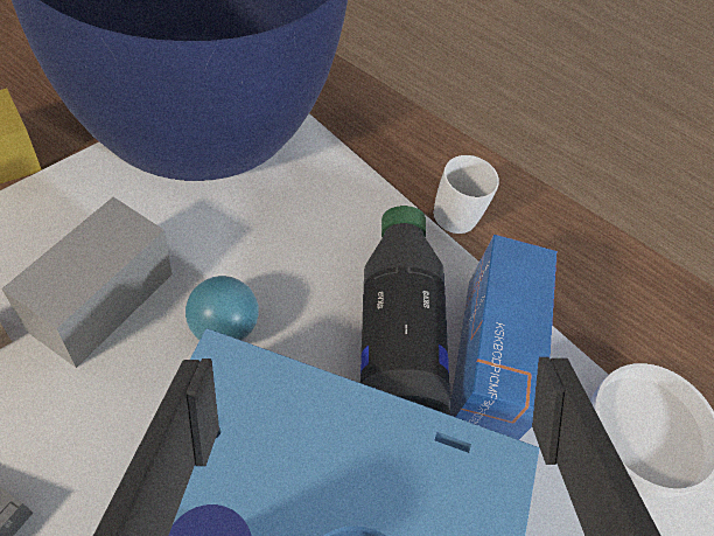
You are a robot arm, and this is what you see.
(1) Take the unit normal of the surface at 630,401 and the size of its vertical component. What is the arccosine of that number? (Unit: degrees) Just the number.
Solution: 0
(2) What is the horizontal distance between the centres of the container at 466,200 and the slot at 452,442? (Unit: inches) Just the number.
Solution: 8
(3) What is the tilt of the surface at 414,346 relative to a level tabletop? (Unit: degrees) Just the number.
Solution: 2
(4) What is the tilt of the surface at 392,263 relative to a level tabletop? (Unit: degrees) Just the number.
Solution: 27
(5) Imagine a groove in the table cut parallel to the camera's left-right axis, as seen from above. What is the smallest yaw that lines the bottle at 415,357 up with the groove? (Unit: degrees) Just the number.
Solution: 88
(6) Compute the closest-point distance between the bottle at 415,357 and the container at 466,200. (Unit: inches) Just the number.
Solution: 1
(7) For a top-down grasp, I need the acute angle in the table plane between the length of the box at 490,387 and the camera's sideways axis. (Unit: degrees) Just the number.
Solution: 77
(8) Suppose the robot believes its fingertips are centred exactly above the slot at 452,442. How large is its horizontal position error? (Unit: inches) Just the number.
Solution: 3
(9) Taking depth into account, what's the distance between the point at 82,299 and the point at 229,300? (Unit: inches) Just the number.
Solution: 3
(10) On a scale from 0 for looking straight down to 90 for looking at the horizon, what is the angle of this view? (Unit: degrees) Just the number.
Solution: 34
